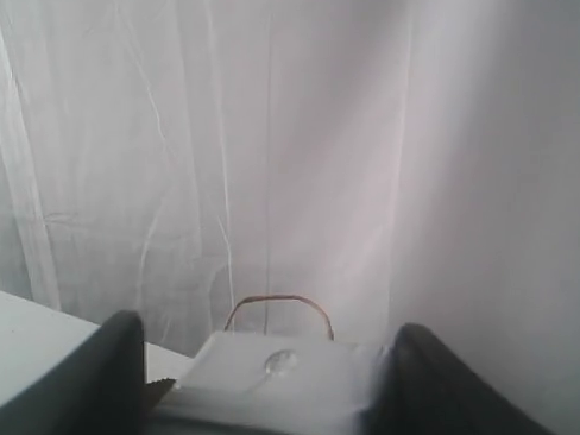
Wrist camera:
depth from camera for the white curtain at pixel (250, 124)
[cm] 65.9
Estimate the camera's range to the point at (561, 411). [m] 0.616
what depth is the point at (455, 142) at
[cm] 54.6
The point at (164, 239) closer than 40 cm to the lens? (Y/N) N
